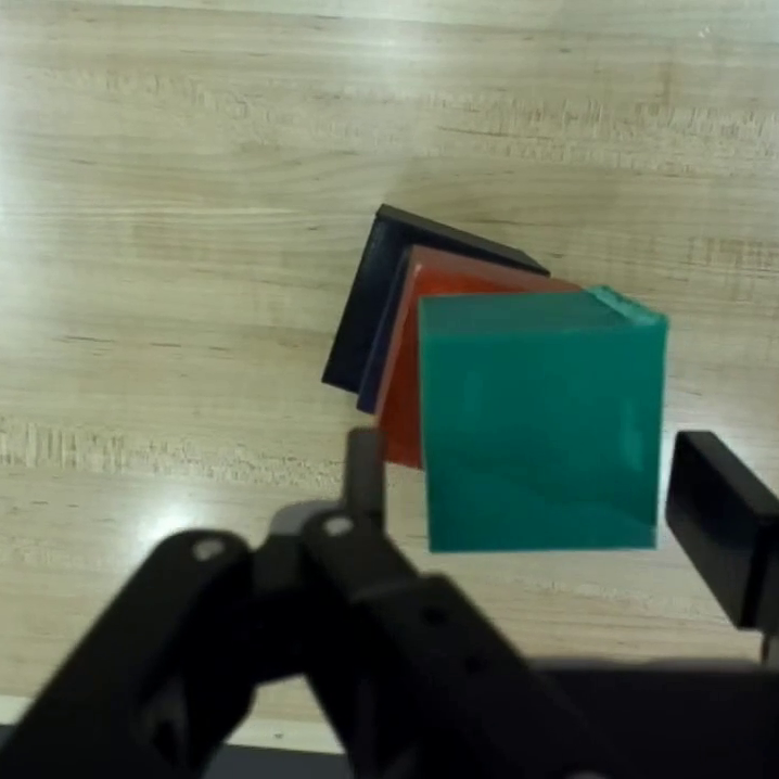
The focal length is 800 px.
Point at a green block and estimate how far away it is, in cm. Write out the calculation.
Pixel: (540, 359)
Edge pixels: (421, 421), (660, 416)
Span in pixels = √((660 - 421)² + (421 - 416)²) = 239 px
Actual span ≈ 4.8 cm
Distance = focal length × actual span / span in pixels = 800 × 4.8 / 239 = 16.1 cm
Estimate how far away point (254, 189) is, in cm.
34.8
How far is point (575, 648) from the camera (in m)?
0.402
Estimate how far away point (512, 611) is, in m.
0.397
